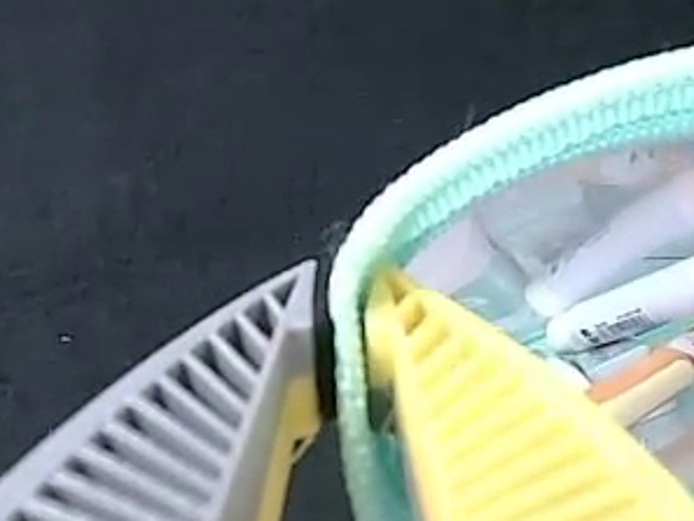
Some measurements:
Of the spot at (108, 353) and the spot at (545, 414), the camera is farther from the spot at (108, 353).
In camera coordinates, the spot at (501, 405) has a depth of 109 millimetres.
The distance from the camera to the spot at (87, 223) is 311 millimetres.
The depth of the spot at (120, 108) is 310 millimetres.
The distance between the lens and the spot at (232, 244) is 303 millimetres.
